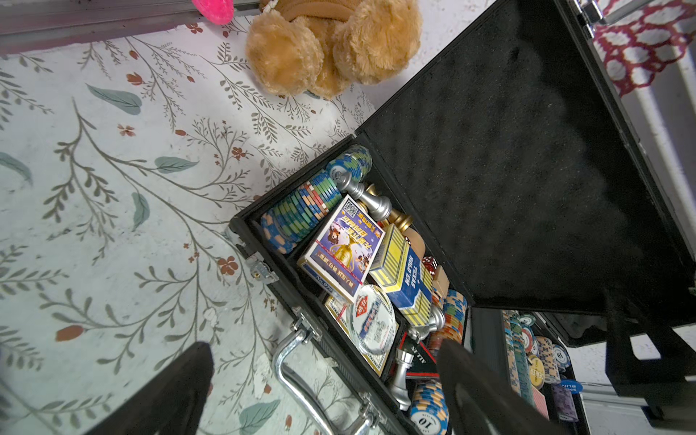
Query: Depth estimate for the surface at x=310, y=385, please. A rough figure will do. Write numbers in words.
Result: Twenty-one centimetres.
Query: In terms of distance to the camera, which is greater: the surface at x=125, y=297 or the surface at x=417, y=392?
Result: The surface at x=417, y=392.
Query: Distance of the surface at x=437, y=238 from the lens? A rough figure will do. Write numbers in words.
Result: Thirty-five centimetres.
Query: is the surface at x=506, y=256 behind the surface at x=371, y=295 depth-wise
Result: Yes.
Query: In this picture, how far from the camera is the surface at x=297, y=222? A rough figure will do. Write numbers in words.
Result: Twenty-two centimetres.
